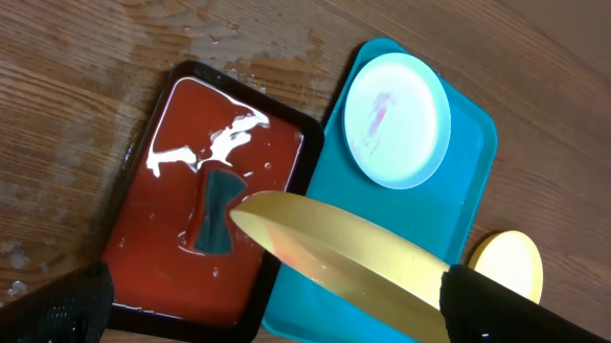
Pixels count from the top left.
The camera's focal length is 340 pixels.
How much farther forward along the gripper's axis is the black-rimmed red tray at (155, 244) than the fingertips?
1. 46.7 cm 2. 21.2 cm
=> 2
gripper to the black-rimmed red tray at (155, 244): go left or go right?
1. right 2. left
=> 2
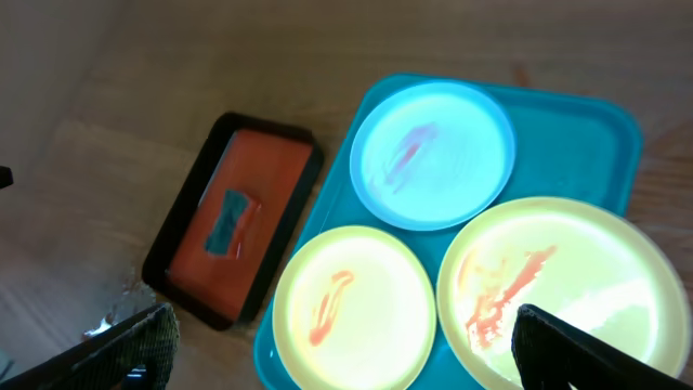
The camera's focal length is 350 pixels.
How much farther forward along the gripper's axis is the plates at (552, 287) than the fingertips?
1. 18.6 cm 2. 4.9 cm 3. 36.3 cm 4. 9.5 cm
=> 1
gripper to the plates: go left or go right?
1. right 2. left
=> 1
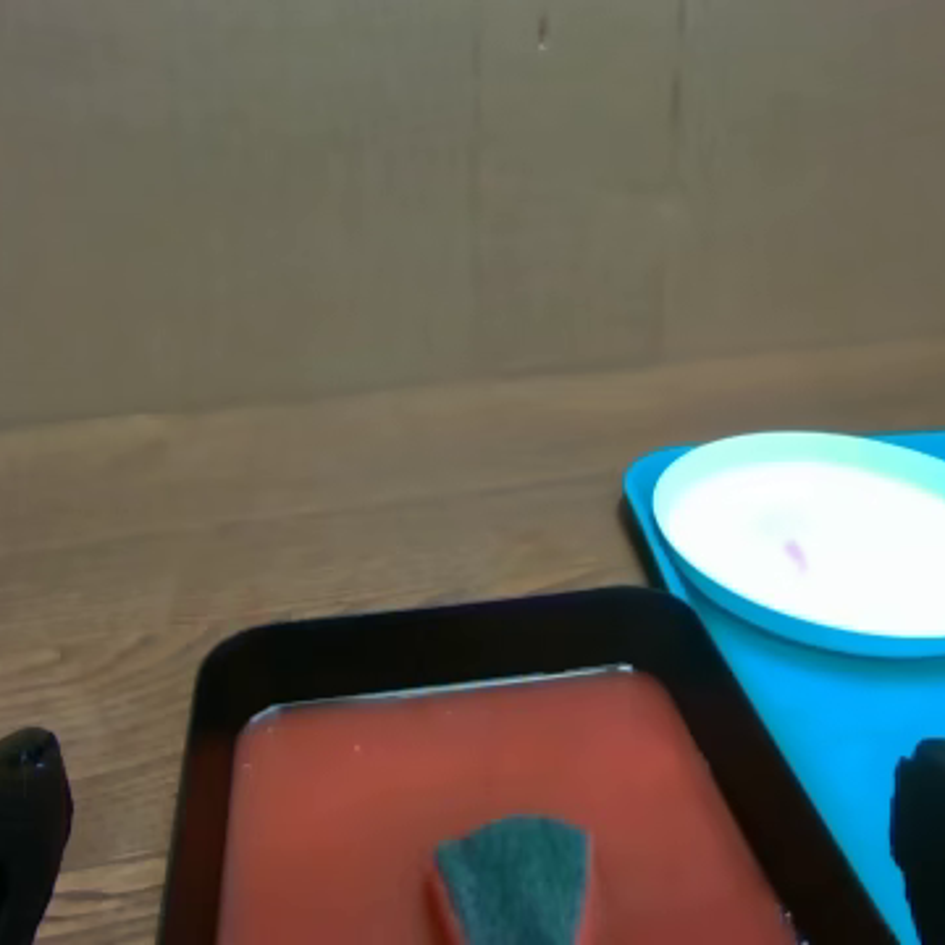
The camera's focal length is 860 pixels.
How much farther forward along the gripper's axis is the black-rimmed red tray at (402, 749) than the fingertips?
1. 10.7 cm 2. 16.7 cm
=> 2
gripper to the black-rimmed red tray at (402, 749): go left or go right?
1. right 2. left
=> 2
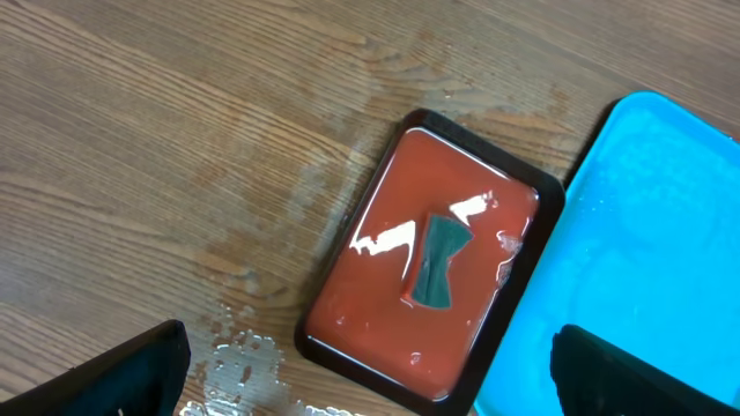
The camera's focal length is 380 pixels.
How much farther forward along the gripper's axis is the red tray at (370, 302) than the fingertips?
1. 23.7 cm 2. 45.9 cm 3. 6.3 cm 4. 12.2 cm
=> 1
